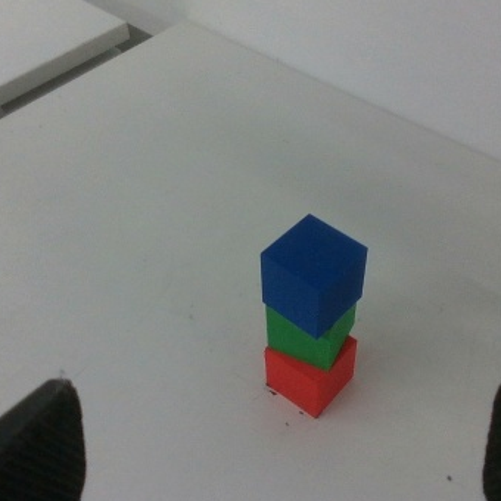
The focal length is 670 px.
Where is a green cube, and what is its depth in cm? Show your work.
Location: (313, 349)
Edges: (269, 338), (347, 337)
Size in the image = √((347 − 269)² + (338 − 337)²) = 78 px
Physical size ≈ 5.6 cm
Distance from the camera = focal length × physical size / size in the image = 670 × 5.6 / 78 = 48.1 cm
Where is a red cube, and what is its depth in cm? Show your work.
Location: (310, 385)
Edges: (269, 385), (352, 373)
Size in the image = √((352 − 269)² + (385 − 373)²) = 84 px
Physical size ≈ 6.6 cm
Distance from the camera = focal length × physical size / size in the image = 670 × 6.6 / 84 = 52.6 cm
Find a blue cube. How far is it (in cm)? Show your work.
Location: (316, 260)
Edges: (271, 244), (354, 303)
Size in the image = √((354 − 271)² + (303 − 244)²) = 102 px
Physical size ≈ 6.7 cm
Distance from the camera = focal length × physical size / size in the image = 670 × 6.7 / 102 = 44.0 cm
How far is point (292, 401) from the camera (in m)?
0.525
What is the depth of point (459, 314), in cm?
57.5
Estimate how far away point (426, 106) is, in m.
0.725
